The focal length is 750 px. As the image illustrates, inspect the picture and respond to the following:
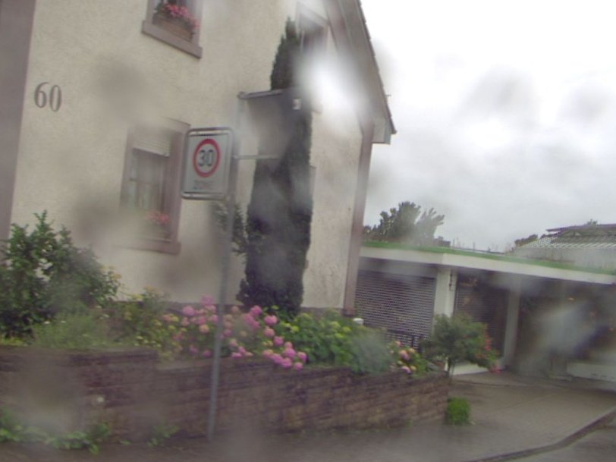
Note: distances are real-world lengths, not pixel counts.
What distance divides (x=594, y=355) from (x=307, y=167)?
71.8 feet

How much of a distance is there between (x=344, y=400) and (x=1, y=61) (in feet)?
18.7

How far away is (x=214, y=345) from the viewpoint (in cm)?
860

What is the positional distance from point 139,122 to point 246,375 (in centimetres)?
424

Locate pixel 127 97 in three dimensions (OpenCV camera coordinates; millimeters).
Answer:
(-2412, -1698, 9904)

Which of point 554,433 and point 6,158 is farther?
point 554,433

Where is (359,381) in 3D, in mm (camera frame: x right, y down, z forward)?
(695, 1968, 10118)

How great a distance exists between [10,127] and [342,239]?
806 cm

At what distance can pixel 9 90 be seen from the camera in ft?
27.2

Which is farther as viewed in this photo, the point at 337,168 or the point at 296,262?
the point at 337,168

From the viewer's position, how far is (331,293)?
1502cm

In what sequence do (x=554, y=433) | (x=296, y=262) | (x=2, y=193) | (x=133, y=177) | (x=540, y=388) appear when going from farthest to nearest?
(x=540, y=388) → (x=554, y=433) → (x=296, y=262) → (x=133, y=177) → (x=2, y=193)

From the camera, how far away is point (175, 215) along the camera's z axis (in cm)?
1087

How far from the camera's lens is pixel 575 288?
25928 millimetres

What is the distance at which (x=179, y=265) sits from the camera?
11029mm

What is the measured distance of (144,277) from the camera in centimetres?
1041

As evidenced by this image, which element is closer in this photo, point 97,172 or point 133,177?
point 97,172

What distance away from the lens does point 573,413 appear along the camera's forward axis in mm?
17849

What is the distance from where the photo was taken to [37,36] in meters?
8.65

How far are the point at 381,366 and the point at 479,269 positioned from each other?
40.4 feet

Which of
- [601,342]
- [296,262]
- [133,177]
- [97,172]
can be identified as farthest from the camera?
[601,342]

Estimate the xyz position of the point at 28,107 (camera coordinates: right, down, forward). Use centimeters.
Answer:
(-324, -137, 859)

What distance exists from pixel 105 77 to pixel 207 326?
135 inches
